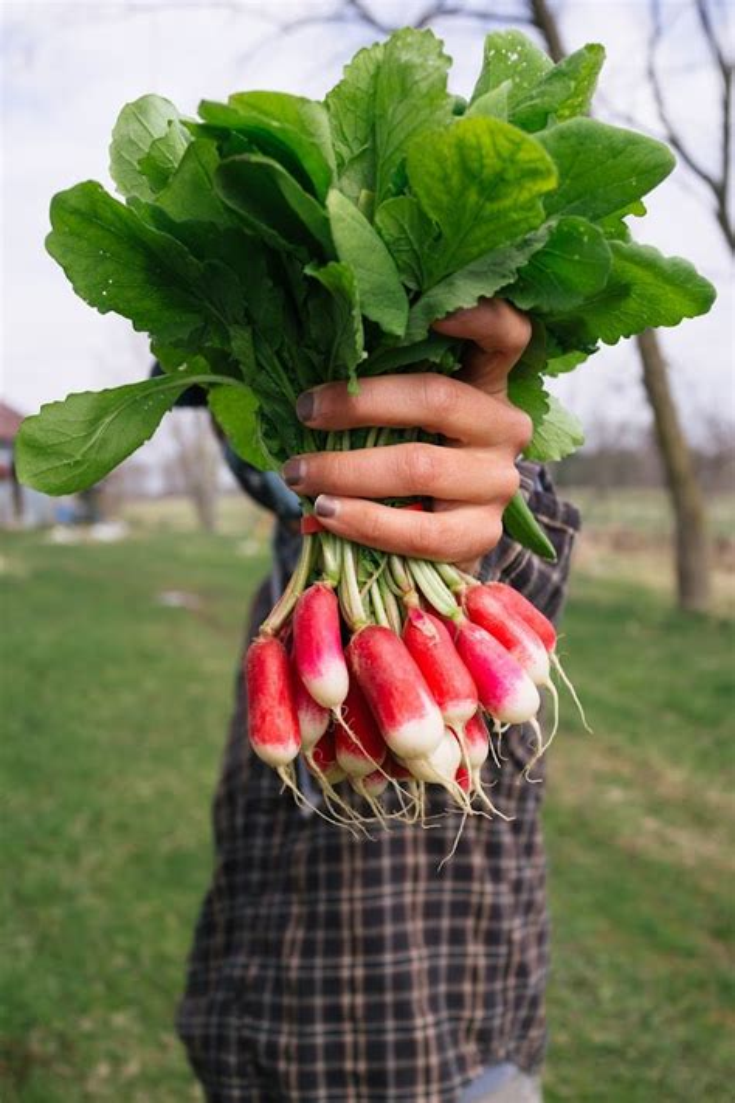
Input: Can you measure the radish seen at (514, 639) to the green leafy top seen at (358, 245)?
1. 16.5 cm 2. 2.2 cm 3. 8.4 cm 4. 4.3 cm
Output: 1. 16.5 cm
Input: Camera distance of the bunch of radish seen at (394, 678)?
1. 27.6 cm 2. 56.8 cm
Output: 2. 56.8 cm
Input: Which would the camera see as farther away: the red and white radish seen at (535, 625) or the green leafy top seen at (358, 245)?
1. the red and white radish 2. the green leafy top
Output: 1. the red and white radish
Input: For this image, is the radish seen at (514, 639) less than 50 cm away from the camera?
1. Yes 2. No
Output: 2. No
